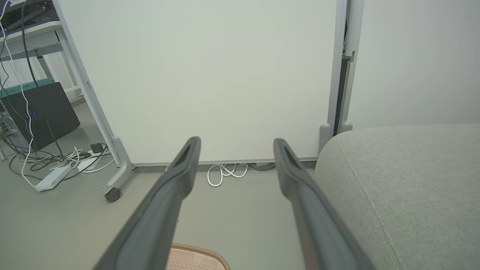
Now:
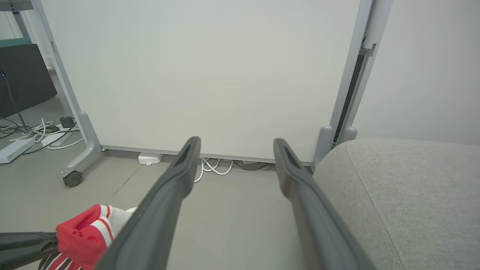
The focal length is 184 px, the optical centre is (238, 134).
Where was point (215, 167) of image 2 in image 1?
[233, 171]
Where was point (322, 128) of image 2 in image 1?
[321, 126]
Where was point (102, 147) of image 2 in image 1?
[133, 165]
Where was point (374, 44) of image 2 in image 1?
[353, 51]
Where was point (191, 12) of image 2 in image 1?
[200, 46]
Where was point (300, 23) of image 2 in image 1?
[289, 43]
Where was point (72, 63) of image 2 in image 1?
[105, 98]
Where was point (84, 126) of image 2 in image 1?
[116, 149]
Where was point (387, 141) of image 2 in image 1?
[368, 130]
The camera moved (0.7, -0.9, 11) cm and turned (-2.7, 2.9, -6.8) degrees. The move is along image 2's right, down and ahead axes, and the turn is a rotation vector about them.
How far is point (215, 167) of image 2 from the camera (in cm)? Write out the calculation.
In image 1: (233, 171)
Lens distortion: small
With the camera's turn undone = (233, 171) rotated by (2.7, -2.9, 6.8) degrees = (220, 161)
Disparity in y = 161 - 167 = -6 px, too small to triangulate
Estimated depth: about 80.2 cm
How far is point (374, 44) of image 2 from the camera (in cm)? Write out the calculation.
In image 1: (353, 51)
Lens distortion: too large to triangulate
Estimated depth: about 49.3 cm
